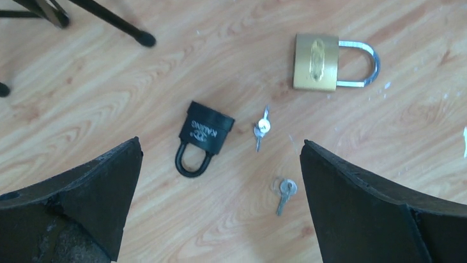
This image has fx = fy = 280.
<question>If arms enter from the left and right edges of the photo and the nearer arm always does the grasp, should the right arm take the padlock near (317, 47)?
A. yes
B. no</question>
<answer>A. yes</answer>
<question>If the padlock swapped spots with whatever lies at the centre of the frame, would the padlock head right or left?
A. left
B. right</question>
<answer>A. left</answer>
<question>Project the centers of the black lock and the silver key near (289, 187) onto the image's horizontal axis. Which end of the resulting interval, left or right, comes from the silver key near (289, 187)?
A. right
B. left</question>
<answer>A. right</answer>
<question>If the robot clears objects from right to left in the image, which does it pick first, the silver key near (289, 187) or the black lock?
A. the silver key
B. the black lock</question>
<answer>A. the silver key</answer>
